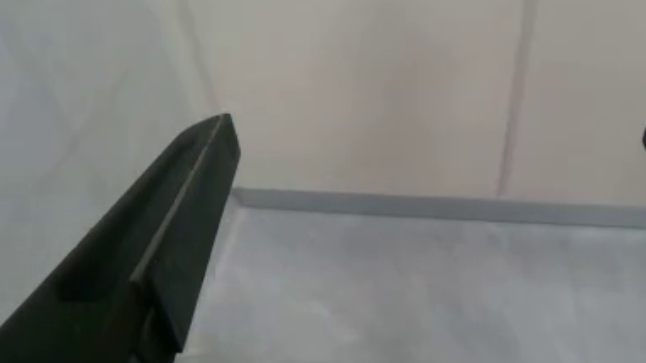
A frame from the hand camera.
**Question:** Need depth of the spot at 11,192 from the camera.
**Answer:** Roughly 46.9 cm.

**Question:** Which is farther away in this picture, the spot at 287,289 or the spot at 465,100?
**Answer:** The spot at 287,289 is further away.

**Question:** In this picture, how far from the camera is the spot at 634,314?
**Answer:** Close to 71.7 cm.

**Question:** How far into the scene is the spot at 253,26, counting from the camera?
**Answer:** 62.4 cm, roughly.

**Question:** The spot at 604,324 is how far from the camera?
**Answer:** Close to 71.5 cm.

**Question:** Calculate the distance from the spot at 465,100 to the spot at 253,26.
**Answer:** Around 26.1 cm.

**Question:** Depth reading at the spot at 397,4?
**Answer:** Its depth is about 57.0 cm.

